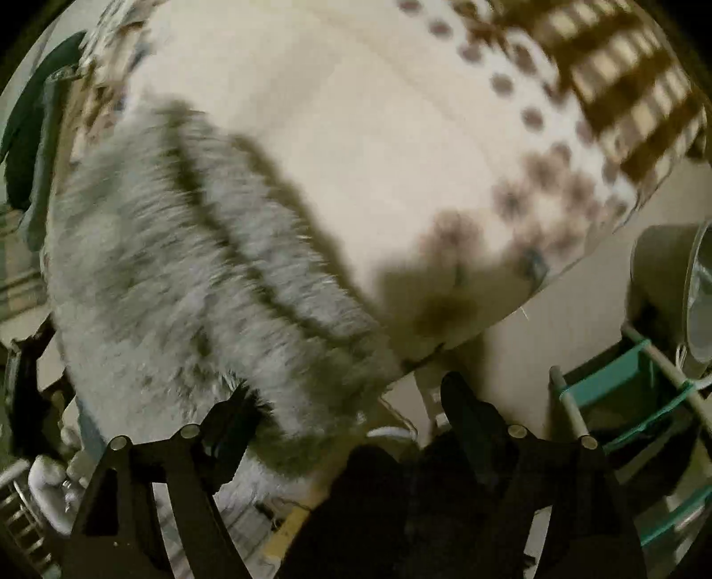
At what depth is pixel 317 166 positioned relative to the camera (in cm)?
11.0

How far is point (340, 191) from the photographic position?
0.362 ft
